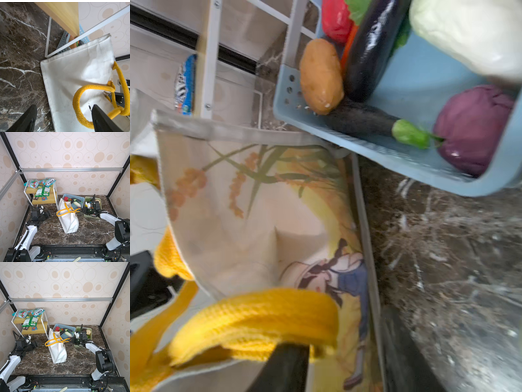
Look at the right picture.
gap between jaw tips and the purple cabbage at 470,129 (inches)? 4.8 in
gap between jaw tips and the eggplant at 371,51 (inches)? 8.8 in
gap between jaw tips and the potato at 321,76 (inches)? 9.0 in
